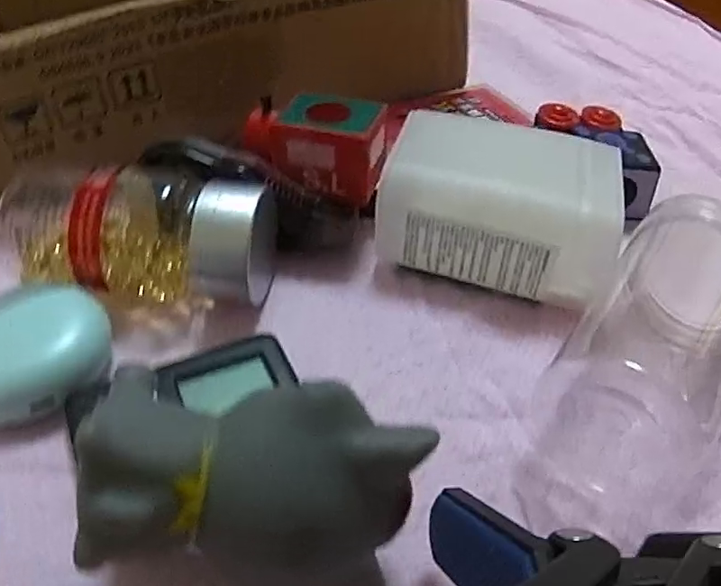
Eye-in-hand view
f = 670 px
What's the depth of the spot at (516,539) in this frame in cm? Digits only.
10.9

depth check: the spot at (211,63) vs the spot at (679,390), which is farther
spot at (211,63)

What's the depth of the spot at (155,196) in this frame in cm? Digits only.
20.6

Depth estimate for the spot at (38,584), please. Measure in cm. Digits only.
15.0

